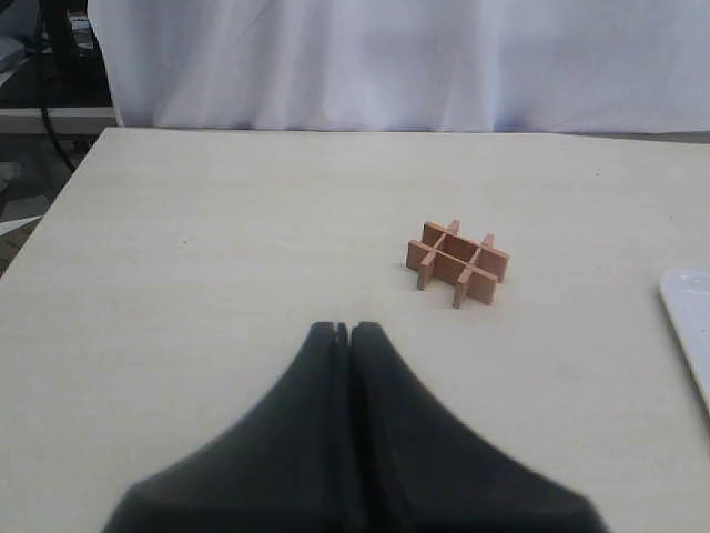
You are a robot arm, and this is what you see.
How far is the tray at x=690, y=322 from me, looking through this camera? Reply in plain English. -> Relative to the camera, the tray at x=690, y=322 sits at a depth of 40.0 cm.
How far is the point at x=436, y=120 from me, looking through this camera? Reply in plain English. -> Relative to the camera, the point at x=436, y=120 sits at a depth of 68.4 cm.
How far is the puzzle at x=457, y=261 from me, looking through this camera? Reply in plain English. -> Relative to the camera, the puzzle at x=457, y=261 sits at a depth of 41.9 cm.
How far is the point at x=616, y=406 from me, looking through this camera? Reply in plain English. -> Relative to the camera, the point at x=616, y=406 sits at a depth of 33.7 cm.
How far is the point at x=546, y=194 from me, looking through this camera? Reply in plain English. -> Relative to the camera, the point at x=546, y=194 sits at a depth of 55.9 cm.
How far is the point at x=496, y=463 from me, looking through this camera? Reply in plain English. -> Relative to the camera, the point at x=496, y=463 sits at a depth of 6.5 cm.
